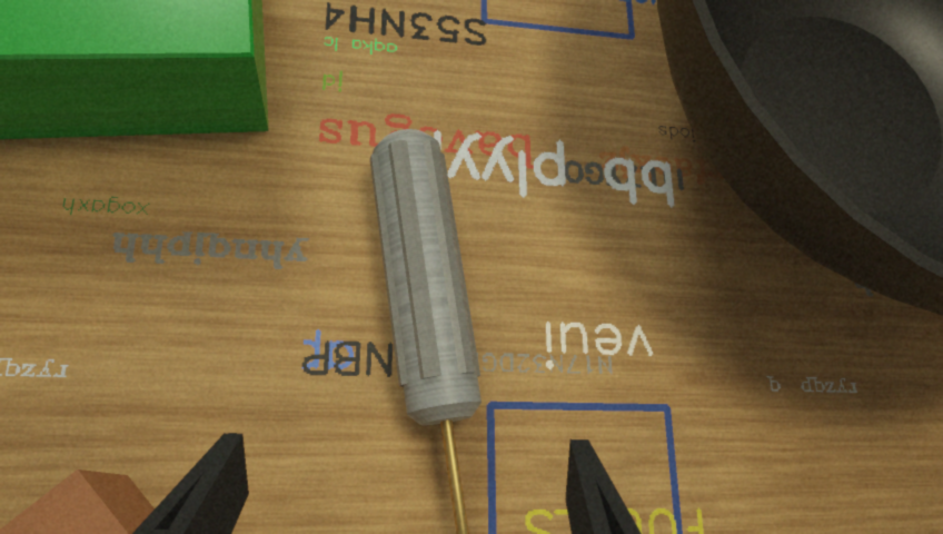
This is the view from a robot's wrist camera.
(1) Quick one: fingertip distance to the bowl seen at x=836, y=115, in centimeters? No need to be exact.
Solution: 19cm.
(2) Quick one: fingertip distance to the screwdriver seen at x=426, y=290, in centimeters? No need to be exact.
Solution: 6cm.
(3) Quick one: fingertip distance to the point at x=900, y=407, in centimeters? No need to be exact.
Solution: 16cm.
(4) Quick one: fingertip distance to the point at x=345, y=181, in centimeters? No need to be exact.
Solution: 10cm.
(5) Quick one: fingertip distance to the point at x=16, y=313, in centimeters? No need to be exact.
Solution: 12cm.
